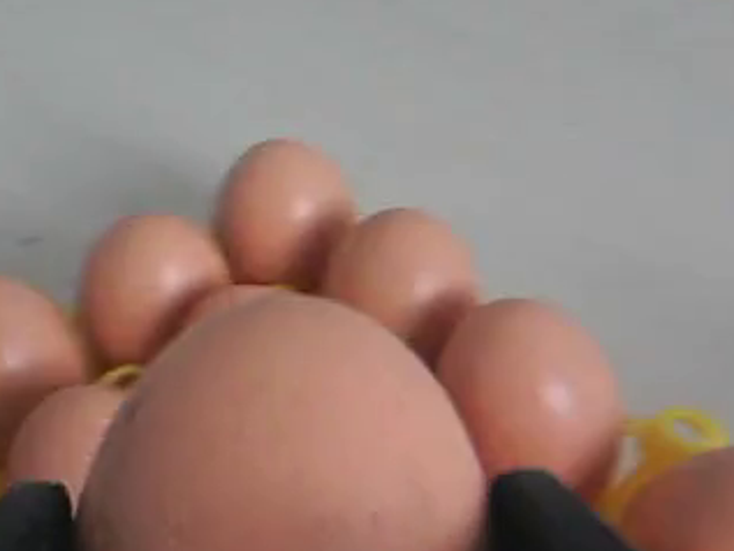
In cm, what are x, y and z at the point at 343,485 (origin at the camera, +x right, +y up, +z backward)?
(-0.2, -1.8, -9.9)

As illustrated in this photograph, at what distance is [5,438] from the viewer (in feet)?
0.907

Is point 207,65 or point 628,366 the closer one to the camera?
point 628,366

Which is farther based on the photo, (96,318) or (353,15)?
(353,15)

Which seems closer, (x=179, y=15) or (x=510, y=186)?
(x=510, y=186)

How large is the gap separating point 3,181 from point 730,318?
0.263 metres

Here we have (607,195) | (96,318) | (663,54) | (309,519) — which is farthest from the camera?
(663,54)

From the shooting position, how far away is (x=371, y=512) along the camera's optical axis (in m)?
0.098

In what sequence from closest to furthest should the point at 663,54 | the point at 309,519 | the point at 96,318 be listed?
the point at 309,519, the point at 96,318, the point at 663,54

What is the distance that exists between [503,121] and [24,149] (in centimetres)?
18.9

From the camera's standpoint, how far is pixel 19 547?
9.8 cm

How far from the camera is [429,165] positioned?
43.0 cm

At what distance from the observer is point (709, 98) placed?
1.508ft

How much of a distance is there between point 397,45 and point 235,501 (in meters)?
0.412

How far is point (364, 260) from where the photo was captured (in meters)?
0.295

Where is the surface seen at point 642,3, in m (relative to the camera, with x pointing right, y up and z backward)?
(0.120, 0.119, -0.512)

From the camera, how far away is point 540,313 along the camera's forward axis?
27.3 centimetres

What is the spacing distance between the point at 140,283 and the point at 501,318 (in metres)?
0.093

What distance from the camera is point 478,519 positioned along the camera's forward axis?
0.352 ft

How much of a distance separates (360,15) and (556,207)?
152mm

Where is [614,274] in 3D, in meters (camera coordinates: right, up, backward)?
(0.081, 0.001, -0.387)

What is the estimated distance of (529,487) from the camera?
11.3 cm

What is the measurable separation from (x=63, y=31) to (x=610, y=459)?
0.344m
